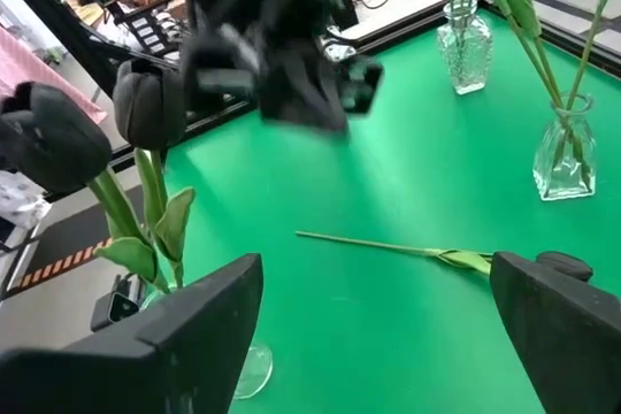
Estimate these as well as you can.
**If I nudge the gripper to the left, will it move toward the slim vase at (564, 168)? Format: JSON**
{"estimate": false}

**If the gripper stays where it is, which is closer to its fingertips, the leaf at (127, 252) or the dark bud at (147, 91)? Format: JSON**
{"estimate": "leaf"}

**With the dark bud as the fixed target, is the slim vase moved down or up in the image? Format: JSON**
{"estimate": "up"}

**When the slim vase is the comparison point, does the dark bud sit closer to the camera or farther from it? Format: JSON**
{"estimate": "closer"}

